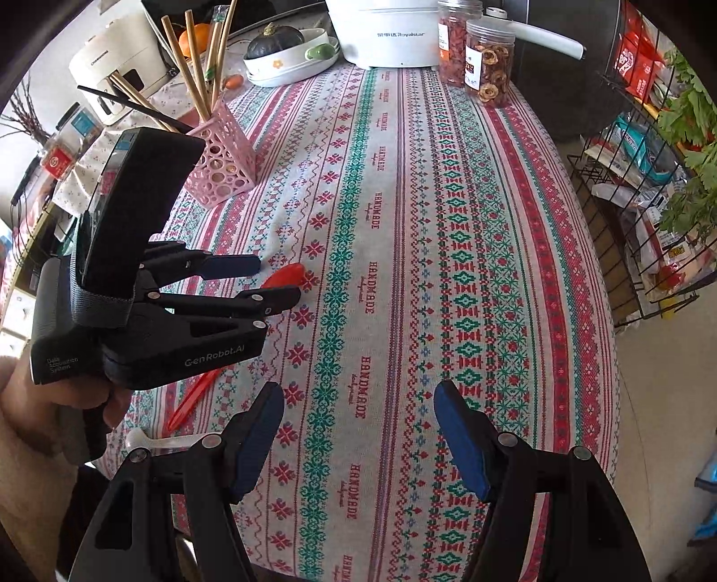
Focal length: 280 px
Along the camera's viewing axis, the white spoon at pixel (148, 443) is nineteen centimetres out.
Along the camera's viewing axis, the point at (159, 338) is nine centimetres out.
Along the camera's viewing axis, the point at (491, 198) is twenty-one centimetres out.
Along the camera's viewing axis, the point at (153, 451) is eighteen centimetres out.
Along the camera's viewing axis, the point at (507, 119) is twenty-four centimetres out.
